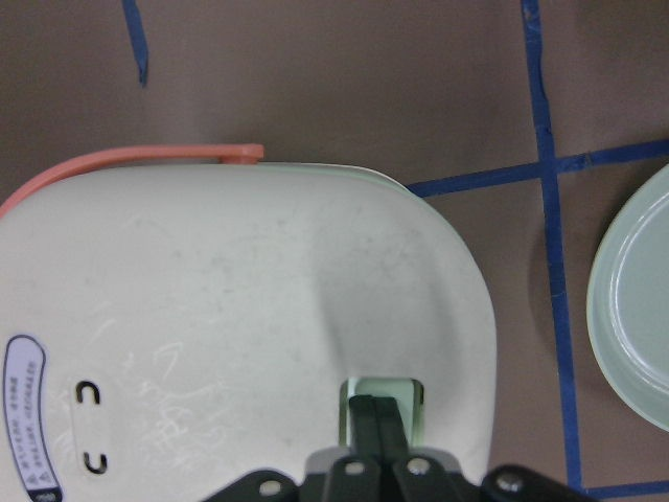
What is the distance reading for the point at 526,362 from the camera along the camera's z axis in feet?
1.100

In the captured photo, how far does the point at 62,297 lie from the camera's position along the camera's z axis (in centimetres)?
15.0

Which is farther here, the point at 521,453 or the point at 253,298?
the point at 521,453

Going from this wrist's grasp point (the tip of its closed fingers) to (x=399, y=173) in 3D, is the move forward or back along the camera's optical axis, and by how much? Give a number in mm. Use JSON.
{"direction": "forward", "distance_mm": 156}

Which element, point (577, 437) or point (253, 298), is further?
point (577, 437)

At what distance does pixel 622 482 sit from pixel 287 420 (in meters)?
0.319

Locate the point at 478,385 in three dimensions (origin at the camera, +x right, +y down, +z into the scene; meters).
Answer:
(0.043, 0.044, 0.153)

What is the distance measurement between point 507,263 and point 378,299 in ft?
0.671

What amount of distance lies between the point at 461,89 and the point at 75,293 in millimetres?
246

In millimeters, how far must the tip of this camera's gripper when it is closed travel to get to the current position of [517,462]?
246

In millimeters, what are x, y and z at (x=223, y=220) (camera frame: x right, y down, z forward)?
(-35, -8, 144)

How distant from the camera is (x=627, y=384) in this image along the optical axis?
314 mm

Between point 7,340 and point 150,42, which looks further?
point 150,42

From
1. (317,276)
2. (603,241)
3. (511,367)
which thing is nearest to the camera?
(317,276)

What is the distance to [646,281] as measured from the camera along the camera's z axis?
0.305 m

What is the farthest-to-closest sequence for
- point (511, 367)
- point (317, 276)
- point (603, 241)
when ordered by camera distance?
1. point (511, 367)
2. point (603, 241)
3. point (317, 276)

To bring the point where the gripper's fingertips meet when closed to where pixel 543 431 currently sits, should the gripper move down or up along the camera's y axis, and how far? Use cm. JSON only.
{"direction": "down", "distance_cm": 7.2}

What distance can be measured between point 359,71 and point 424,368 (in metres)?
0.216

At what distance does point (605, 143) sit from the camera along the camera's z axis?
30.1cm

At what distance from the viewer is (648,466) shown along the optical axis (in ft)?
1.131

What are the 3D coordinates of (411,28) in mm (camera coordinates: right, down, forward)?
(43, -135, 297)

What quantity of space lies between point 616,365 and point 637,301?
4.3cm

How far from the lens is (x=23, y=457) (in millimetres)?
162

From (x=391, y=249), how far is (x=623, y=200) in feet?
0.772

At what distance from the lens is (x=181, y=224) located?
14.5 centimetres

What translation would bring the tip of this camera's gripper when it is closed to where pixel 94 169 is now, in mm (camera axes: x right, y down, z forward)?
(-103, -89, 21)

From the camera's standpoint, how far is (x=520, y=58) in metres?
0.295
